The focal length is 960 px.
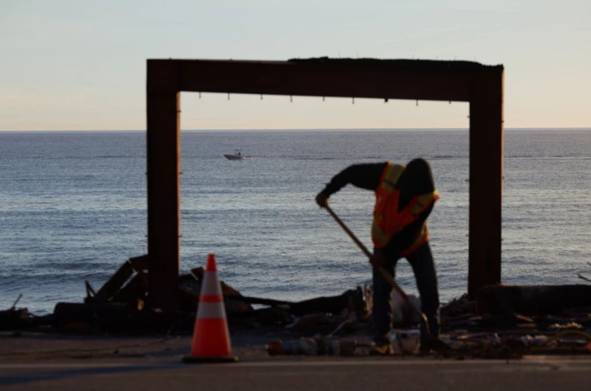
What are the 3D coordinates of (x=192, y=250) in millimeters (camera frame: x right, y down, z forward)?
(-4442, 2384, 41344)

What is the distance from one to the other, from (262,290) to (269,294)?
82cm

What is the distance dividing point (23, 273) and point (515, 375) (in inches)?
1184

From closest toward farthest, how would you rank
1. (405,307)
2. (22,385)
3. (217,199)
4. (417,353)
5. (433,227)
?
(22,385), (417,353), (405,307), (433,227), (217,199)

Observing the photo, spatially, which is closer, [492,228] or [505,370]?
[505,370]

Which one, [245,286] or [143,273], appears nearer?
[143,273]

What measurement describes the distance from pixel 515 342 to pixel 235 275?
2580 centimetres

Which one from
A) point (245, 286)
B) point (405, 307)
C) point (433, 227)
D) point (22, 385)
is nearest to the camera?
point (22, 385)

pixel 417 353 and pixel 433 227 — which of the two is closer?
pixel 417 353

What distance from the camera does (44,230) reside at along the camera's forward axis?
5022cm

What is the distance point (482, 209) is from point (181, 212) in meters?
49.0

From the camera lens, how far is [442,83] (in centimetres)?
1161

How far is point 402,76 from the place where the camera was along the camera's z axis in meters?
11.6

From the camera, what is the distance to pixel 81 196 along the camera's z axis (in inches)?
2904

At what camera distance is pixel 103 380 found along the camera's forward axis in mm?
6781

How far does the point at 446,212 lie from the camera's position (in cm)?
5769

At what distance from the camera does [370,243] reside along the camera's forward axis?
1527 inches

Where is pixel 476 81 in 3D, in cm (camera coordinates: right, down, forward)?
(219, -138, 1157)

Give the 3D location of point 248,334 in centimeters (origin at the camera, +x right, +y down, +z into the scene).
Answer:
(-48, 142, 976)

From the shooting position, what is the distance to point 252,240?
4388cm

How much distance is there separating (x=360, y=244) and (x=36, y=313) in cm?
1780

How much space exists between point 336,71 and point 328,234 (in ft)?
114

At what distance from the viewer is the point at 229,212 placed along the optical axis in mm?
59250
